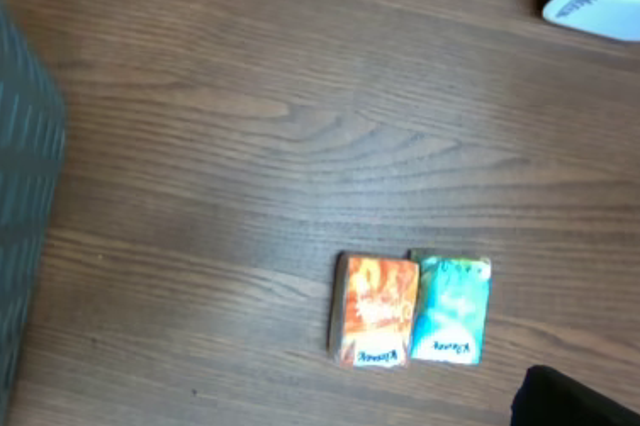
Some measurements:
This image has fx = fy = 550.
will need to grip the teal packet, how wide is it
1) 1.9 inches
2) 1.0 inches

1

What is the longest dimension of the teal packet?
1) 9.2 inches
2) 5.0 inches
3) 16.7 inches
4) 2.8 inches

4

